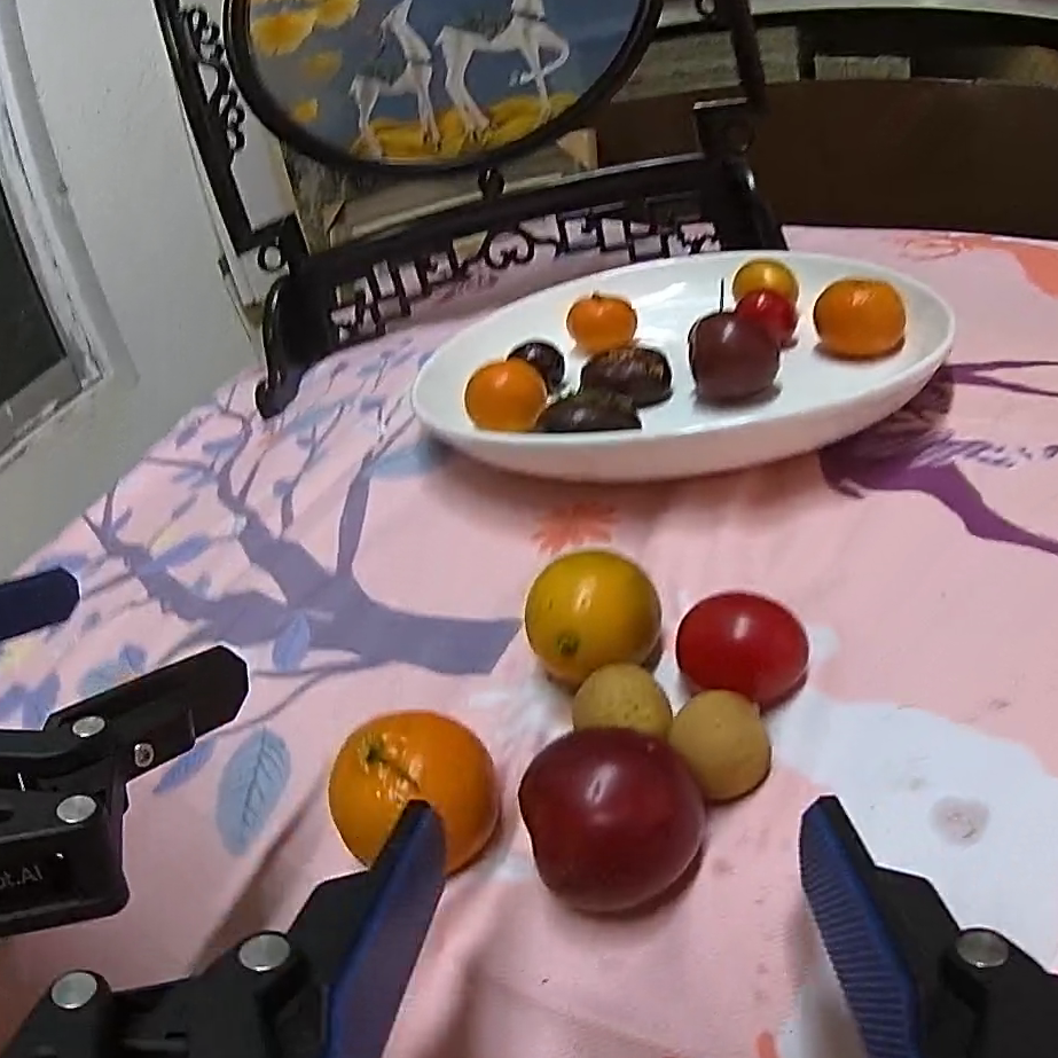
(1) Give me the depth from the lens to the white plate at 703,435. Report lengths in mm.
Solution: roughly 216 millimetres
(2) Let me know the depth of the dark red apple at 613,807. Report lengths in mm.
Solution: roughly 132 millimetres
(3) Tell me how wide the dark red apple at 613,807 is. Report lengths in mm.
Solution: roughly 34 millimetres
